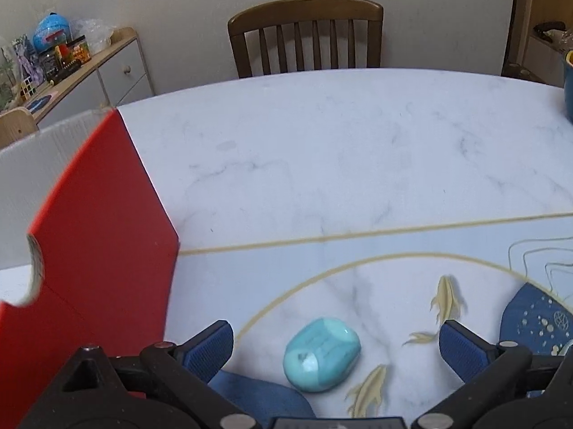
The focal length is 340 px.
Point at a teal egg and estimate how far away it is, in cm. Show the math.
Pixel: (322, 355)
Opposite edges: (295, 335), (346, 377)
Size in pixels = sqrt((346 - 295)^2 + (377 - 335)^2) = 66 px
Physical size: about 3.1 cm
Depth = focal length * physical size / size in pixels = 340 * 3.1 / 66 = 16.0 cm
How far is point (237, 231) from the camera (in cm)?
22.8
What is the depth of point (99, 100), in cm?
63.7
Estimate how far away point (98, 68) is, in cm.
61.1
